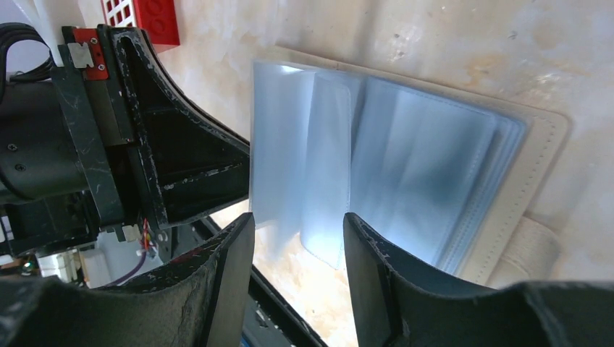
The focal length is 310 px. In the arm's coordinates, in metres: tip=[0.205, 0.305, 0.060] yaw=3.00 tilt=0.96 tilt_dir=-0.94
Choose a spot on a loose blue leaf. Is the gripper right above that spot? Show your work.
Loose blue leaf: at (326, 166)
Going straight down, the gripper lands at: (325, 209)
Error right in the image ≈ 0.003 m
Error up in the image ≈ 0.024 m
Image right, in the arm's axes = (cos(yaw), sin(yaw)) = (cos(3.00), sin(3.00)) = (-0.990, 0.141)
Image up, in the arm's axes = (-sin(yaw), cos(yaw)) = (-0.141, -0.990)
Move = error right × image right + error up × image up = 0.003 × (-0.990, 0.141) + 0.024 × (-0.141, -0.990) = (-0.006, -0.023) m
Target = tip + move = (0.205, 0.305) + (-0.006, -0.023) = (0.199, 0.282) m
Length of the move = √((-0.006)² + (-0.023)²) = 0.024 m
Lined up (within 0.02 m)? 0.024 ≥ 0.02, so no
